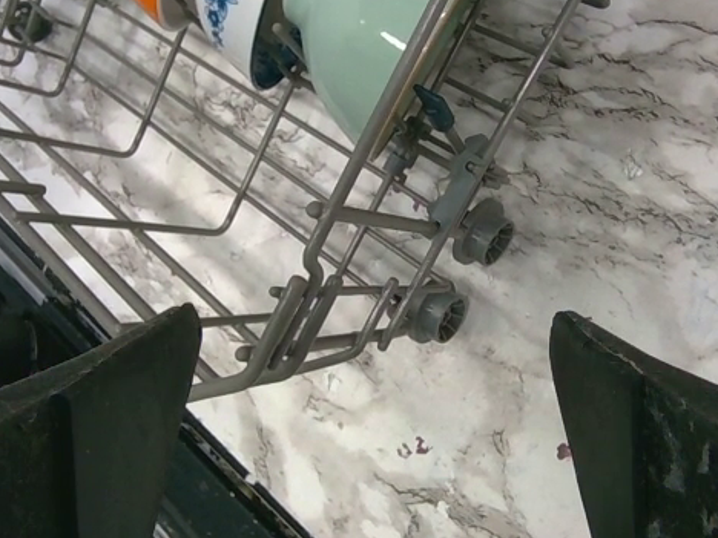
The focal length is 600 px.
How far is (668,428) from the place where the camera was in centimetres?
8.3

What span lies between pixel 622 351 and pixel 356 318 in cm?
25.7

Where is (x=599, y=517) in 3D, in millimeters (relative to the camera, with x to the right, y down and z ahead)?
(46, 47, 113)

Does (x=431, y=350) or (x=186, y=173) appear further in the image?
(x=186, y=173)

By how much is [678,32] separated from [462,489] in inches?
9.95

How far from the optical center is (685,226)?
265 mm

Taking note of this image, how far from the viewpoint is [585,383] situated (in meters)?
0.120

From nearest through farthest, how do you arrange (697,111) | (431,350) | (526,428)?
1. (697,111)
2. (526,428)
3. (431,350)

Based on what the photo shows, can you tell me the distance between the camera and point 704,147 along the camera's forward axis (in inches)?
10.27

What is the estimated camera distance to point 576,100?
29.3 cm

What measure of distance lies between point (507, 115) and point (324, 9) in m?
0.081

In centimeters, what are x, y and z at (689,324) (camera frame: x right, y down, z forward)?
(15.0, 2.5, 26.3)

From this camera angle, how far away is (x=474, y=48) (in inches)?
12.74

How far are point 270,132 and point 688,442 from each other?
0.324m

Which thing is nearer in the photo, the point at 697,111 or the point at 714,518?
the point at 714,518

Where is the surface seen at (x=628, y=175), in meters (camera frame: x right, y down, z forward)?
(0.129, -0.045, 0.279)

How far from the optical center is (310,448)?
37.6 centimetres

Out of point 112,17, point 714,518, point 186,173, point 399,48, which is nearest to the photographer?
point 714,518

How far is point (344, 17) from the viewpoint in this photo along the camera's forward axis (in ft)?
0.704

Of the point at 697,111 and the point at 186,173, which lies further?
the point at 186,173

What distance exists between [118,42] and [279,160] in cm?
20.7

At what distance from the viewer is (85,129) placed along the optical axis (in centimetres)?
51.4

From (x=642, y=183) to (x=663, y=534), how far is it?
225 millimetres
